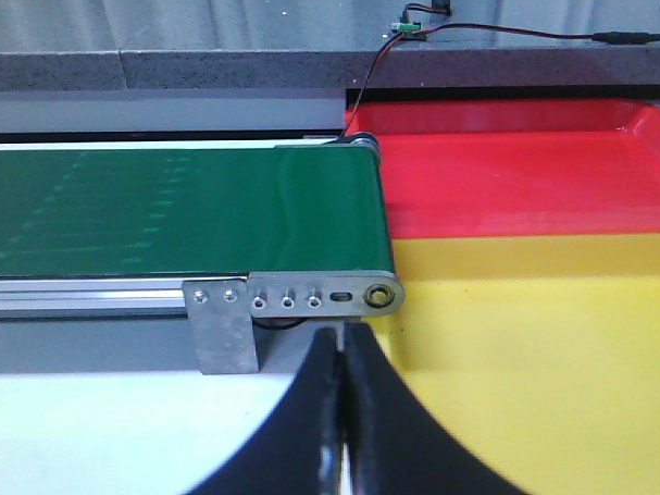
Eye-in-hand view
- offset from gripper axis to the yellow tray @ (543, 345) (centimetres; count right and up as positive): [+12, -11]
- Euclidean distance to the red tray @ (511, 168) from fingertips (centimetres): 44
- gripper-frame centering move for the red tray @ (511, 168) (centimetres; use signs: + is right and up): [+16, -6]
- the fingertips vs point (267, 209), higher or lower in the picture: lower
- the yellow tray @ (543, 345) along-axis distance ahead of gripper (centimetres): 18
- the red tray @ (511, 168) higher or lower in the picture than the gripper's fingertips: higher
